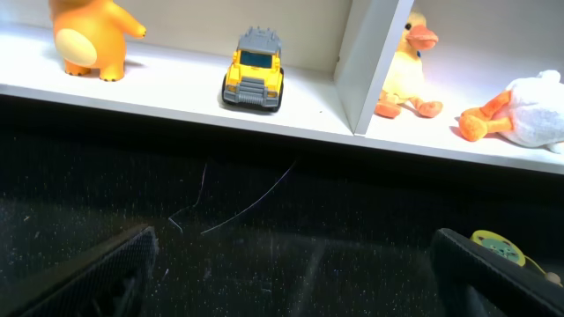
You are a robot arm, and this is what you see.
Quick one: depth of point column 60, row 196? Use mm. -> 291 mm
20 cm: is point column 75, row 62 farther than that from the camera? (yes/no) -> yes
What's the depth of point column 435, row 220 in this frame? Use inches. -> 13.8 in
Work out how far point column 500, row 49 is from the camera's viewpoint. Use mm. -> 397 mm
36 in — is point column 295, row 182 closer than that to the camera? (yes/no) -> yes
